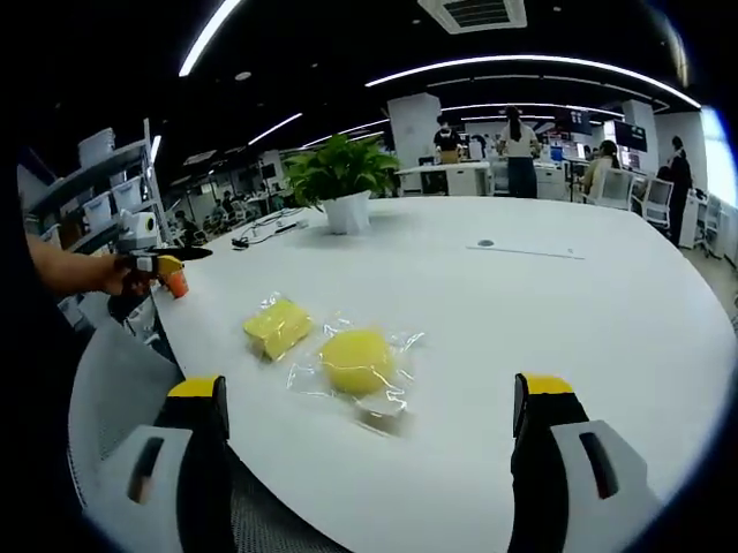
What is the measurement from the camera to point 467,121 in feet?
16.376

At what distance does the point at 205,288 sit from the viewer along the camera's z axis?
0.640 metres

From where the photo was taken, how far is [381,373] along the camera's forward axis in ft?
0.792

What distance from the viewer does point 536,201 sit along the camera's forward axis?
88.9cm

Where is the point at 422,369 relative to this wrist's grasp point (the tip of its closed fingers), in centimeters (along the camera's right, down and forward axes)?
(4.8, 5.6, 13.3)

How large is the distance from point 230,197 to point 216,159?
1.162 metres

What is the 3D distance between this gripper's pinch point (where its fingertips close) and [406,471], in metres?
0.118

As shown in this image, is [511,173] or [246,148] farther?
[246,148]

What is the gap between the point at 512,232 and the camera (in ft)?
1.937

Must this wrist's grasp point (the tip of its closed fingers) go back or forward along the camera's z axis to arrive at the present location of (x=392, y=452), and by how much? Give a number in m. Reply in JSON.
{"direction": "forward", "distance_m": 0.046}

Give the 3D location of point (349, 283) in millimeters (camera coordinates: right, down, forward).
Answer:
(-42, 23, 490)

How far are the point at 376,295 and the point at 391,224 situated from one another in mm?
479

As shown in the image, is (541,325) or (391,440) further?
(541,325)

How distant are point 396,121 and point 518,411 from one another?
19.641 ft

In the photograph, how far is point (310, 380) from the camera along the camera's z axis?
272 millimetres

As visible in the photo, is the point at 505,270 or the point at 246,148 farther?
the point at 246,148

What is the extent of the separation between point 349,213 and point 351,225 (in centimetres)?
4.3

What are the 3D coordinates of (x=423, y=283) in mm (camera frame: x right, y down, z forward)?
(96, 21, 436)

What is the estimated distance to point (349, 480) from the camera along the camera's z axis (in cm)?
15.1

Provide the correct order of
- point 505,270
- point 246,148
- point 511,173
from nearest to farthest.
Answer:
point 505,270, point 511,173, point 246,148

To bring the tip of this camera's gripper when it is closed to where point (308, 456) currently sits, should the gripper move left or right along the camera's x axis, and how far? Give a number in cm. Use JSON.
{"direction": "left", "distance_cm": 7.1}

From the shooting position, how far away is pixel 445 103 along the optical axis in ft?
15.471

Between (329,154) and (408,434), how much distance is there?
706 millimetres

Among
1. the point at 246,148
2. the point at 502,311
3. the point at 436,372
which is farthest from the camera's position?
the point at 246,148

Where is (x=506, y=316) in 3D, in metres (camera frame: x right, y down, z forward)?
(0.194, 0.063, 0.305)

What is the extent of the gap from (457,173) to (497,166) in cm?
59.9

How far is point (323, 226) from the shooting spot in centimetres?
102.2
